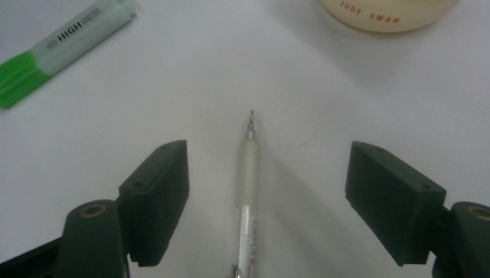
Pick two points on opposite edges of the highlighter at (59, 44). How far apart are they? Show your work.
Actual span ≈ 2.5 cm
Endpoints: (52, 33), (72, 62)
Span in the image = √((72 − 52)² + (62 − 33)²) = 35 px
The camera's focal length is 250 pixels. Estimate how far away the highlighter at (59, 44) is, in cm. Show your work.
Distance from the camera = focal length × actual span / span in the image = 250 × 2.5 / 35 = 17.9 cm
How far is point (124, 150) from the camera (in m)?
0.163
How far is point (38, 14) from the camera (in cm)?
21.0
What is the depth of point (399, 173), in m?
0.073
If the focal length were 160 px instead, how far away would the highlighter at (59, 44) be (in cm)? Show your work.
Distance from the camera = focal length × actual span / span in the image = 160 × 2.5 / 35 = 11.4 cm
